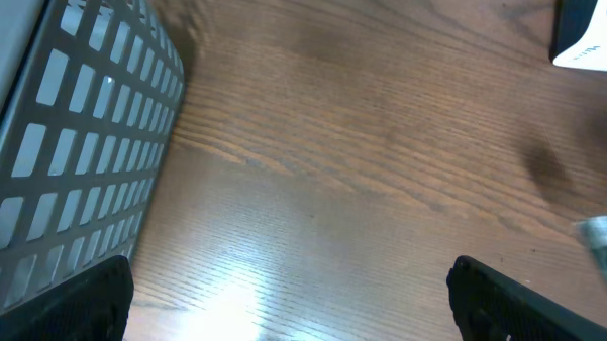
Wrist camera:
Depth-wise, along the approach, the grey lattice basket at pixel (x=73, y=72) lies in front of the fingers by 10.4 cm.
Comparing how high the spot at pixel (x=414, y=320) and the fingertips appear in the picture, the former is lower.
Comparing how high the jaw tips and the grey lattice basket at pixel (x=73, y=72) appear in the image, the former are lower.
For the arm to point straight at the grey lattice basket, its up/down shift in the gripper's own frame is 3.8 cm up.
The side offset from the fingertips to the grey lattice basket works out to 11.2 cm to the left.
